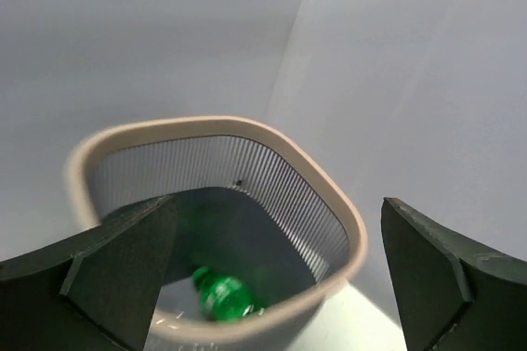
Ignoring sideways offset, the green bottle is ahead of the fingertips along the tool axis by 9.6 centimetres.
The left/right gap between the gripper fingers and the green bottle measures 8.6 centimetres left.
